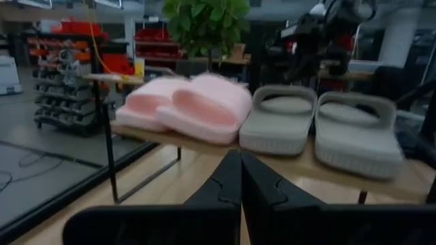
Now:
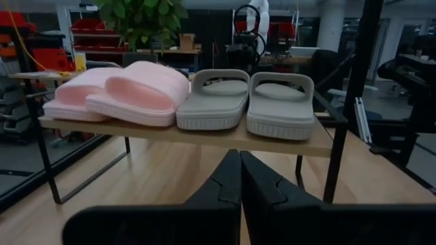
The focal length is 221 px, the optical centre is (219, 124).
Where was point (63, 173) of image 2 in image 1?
[122, 172]
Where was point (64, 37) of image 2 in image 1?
[128, 44]
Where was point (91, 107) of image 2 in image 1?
[159, 118]
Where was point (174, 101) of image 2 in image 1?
[237, 119]
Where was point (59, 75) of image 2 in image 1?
[121, 78]
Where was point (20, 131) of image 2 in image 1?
[85, 125]
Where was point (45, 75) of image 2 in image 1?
[110, 77]
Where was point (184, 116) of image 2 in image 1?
[248, 135]
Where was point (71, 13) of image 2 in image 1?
[136, 23]
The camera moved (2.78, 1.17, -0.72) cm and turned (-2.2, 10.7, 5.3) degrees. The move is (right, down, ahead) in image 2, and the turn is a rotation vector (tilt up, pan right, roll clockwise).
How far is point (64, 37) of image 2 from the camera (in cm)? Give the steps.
In image 1: (128, 44)
Lens distortion: small
Without the rotation = (128, 44) rotated by (2.2, -10.7, -5.3) degrees = (64, 37)
Disparity in x = 64 - 64 = 0 px, too small to triangulate
Estimated depth: about 285.3 cm
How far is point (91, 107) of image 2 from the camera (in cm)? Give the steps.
In image 1: (159, 118)
Lens distortion: small
Without the rotation = (159, 118) rotated by (2.2, -10.7, -5.3) degrees = (111, 117)
Disparity in x = 111 - 91 = 20 px
Pixels from centre = 111 - 219 = -108 px
Depth = (focal length * move right - pixels from centre * move ahead) / disparity = (221 * 2.78 - (-108) * (-0.72)) / 20 = (614.38 - 77.76) / 20 = 536.62 / 20 = 26.8 cm
